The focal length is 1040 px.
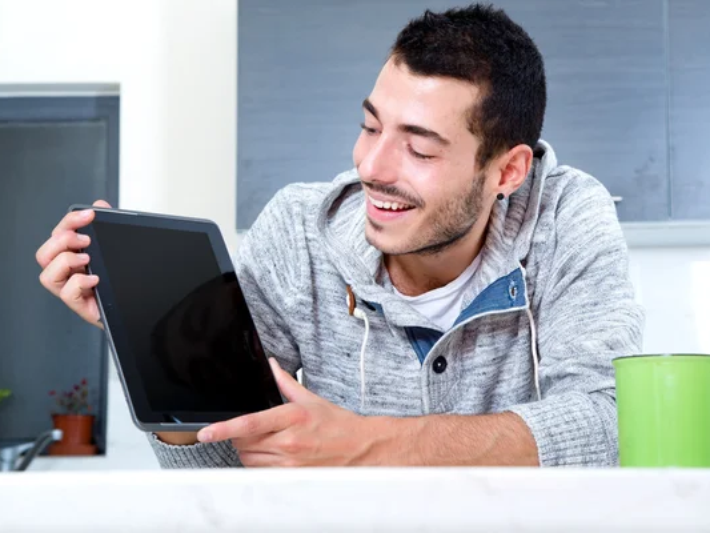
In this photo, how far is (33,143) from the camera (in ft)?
10.9

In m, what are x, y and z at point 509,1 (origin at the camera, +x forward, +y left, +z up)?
(2.73, -0.41, 0.69)

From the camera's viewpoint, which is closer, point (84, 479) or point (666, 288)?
point (84, 479)

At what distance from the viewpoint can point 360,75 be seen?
9.11 ft

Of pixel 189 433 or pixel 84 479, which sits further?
pixel 189 433

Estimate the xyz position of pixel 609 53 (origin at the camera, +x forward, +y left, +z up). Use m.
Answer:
(2.71, -0.66, 0.55)

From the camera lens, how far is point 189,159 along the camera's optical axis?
3.11 m

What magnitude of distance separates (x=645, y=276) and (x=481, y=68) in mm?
1560

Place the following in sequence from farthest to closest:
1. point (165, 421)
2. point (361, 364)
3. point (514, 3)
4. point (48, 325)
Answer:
point (48, 325)
point (514, 3)
point (361, 364)
point (165, 421)

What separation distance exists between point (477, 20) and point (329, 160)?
1.19 meters

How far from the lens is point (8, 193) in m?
3.31

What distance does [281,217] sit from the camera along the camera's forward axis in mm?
1607

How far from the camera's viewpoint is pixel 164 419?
113 centimetres

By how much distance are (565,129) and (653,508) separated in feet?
7.88

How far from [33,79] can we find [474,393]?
85.9 inches

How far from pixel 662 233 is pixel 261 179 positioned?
108 cm

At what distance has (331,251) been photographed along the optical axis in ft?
5.08

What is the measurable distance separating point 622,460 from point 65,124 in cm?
282

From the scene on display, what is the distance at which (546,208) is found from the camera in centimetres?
157

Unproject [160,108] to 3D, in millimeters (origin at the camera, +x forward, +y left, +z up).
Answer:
(3124, 584, 474)

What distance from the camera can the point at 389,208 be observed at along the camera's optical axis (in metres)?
1.52

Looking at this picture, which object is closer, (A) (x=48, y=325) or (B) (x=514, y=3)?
(B) (x=514, y=3)

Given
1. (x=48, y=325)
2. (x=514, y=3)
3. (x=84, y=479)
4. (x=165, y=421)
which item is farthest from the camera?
(x=48, y=325)
